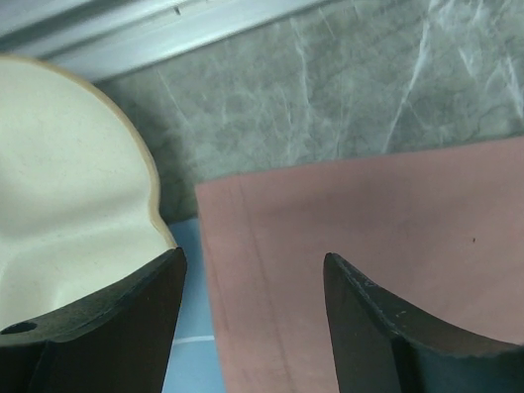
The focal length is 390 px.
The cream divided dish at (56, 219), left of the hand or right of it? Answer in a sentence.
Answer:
The cream divided dish lies to the gripper's left.
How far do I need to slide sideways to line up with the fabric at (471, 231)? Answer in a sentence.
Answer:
The side-to-side move that centers the gripper on the fabric at (471, 231) is 11.6 centimeters right.
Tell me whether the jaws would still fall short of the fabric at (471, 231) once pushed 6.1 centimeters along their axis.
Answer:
no
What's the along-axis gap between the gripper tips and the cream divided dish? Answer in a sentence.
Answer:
Measured along the approach axis, the fingertips are short of the cream divided dish by 5.3 centimeters.
